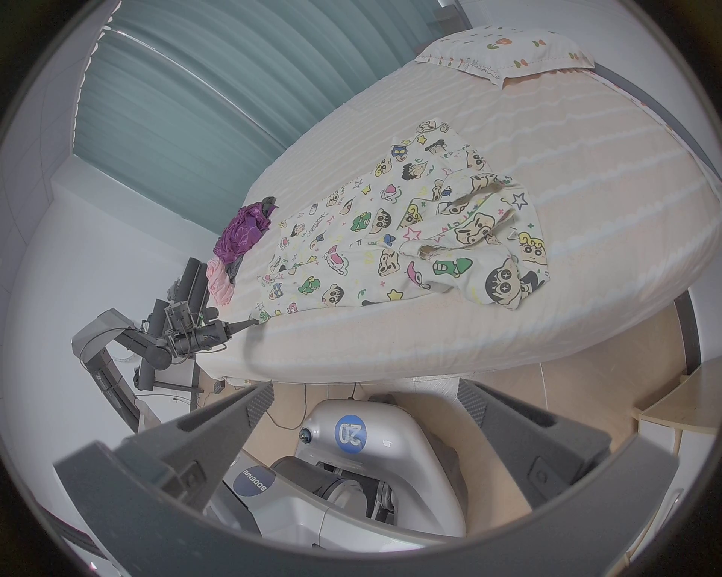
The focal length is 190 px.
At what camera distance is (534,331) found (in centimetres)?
17.1

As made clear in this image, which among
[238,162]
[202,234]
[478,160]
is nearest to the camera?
[478,160]

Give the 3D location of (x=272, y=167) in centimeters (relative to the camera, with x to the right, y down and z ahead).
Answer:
(-65.1, -89.5, 122.4)

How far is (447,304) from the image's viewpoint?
0.755 ft

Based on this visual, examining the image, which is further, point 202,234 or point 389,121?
point 202,234

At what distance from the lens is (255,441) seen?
947 mm

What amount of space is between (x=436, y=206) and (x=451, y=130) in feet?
0.683

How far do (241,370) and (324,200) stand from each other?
1.867 ft

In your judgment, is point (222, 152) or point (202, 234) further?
point (202, 234)

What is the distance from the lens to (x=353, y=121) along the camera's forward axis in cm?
66.6

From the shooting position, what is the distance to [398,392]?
0.626m

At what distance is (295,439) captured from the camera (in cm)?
79.7

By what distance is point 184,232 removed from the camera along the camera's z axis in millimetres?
1919

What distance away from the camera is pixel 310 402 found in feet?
2.702

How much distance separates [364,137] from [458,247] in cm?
55.3

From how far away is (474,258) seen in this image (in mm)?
179

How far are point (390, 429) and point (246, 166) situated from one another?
2189mm

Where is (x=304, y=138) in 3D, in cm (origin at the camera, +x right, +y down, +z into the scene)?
(-37.1, -100.0, 106.6)

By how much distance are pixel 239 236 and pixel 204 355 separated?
56.6 cm

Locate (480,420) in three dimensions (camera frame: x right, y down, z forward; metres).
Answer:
(0.054, 0.059, 0.069)

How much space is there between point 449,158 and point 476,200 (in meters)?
0.132

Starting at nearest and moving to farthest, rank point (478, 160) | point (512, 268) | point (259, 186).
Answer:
point (512, 268), point (478, 160), point (259, 186)
